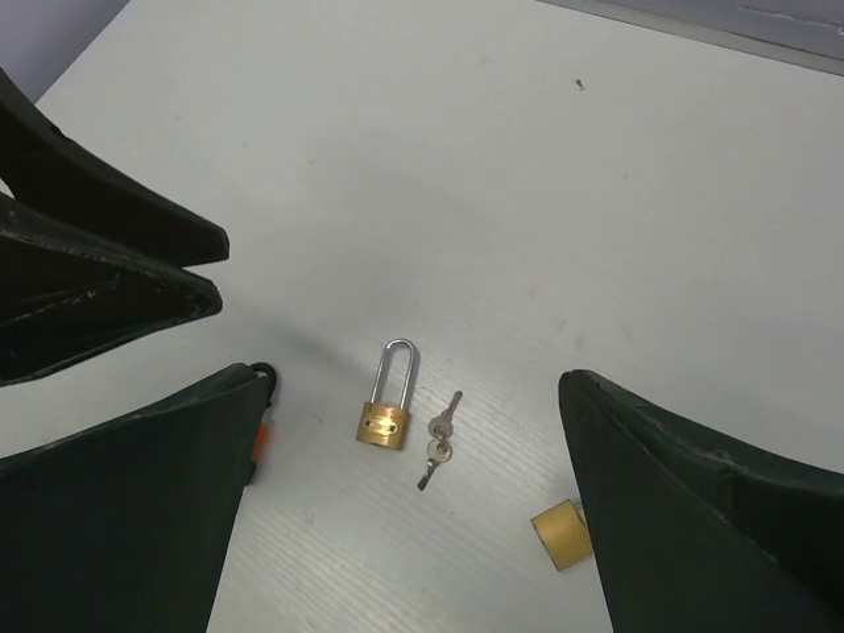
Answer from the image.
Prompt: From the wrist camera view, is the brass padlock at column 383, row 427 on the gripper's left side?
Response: Yes

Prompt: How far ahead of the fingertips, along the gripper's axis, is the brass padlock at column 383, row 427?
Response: Approx. 0.075 metres

